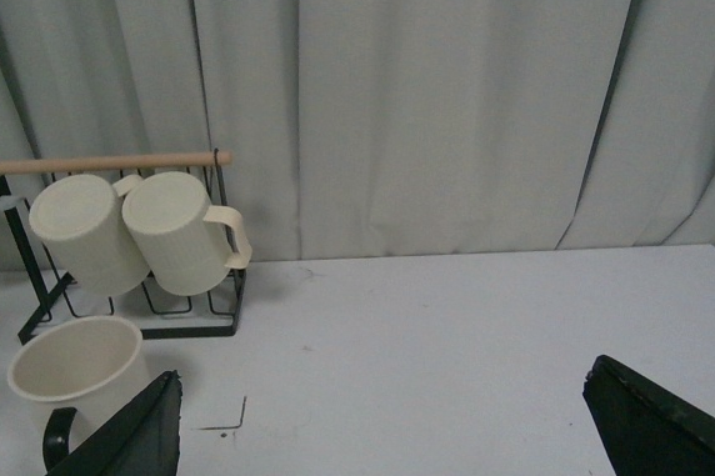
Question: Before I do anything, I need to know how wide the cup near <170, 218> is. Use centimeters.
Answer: Edge to edge, the cup near <170, 218> spans 8.7 centimeters.

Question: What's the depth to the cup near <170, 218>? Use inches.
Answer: The camera is separated from the cup near <170, 218> by 16.7 inches.

